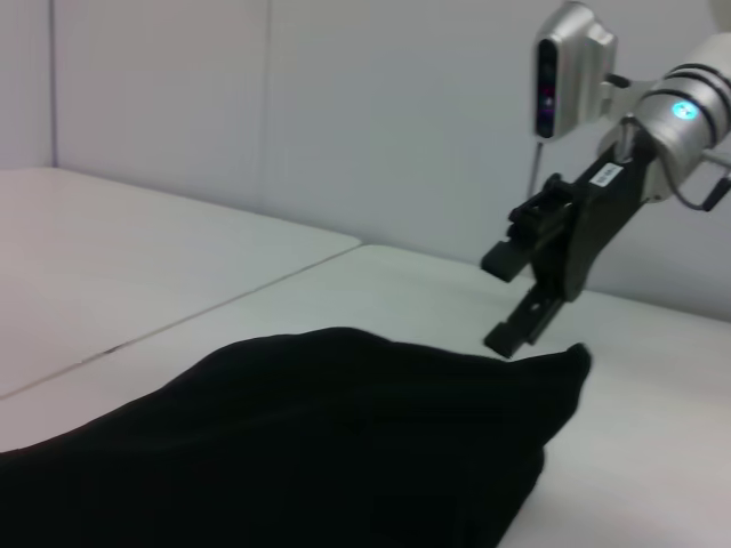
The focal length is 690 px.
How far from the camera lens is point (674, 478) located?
17.23 inches

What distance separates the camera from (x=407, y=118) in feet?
2.892

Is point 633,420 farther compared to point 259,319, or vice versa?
point 259,319

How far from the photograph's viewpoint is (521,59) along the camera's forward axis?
81.1 centimetres

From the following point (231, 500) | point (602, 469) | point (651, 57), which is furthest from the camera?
point (651, 57)

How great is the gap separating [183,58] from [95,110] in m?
0.181

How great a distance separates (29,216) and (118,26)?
34.5 centimetres

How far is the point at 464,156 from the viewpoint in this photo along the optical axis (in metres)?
0.864

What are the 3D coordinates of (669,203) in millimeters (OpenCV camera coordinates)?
(349, -84, 784)

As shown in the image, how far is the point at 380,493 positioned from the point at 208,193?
2.418 ft

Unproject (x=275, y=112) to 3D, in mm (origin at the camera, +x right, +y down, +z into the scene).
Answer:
(-112, -227, 953)

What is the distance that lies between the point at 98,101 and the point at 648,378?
86.7 centimetres

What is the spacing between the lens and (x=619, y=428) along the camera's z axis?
1.628ft

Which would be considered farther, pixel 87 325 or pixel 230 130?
pixel 230 130

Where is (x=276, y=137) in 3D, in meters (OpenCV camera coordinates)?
(-0.111, -0.195, 0.963)

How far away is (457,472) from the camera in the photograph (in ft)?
1.308

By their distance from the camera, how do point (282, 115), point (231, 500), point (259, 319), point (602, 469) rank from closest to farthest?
point (231, 500) → point (602, 469) → point (259, 319) → point (282, 115)

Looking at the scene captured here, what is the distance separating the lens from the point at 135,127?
1.050 metres

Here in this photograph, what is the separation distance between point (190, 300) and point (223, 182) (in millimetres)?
412

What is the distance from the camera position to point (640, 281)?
2.677ft

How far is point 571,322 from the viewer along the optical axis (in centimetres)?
71.2

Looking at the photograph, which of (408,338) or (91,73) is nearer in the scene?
(408,338)

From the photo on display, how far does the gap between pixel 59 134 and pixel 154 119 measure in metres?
0.183
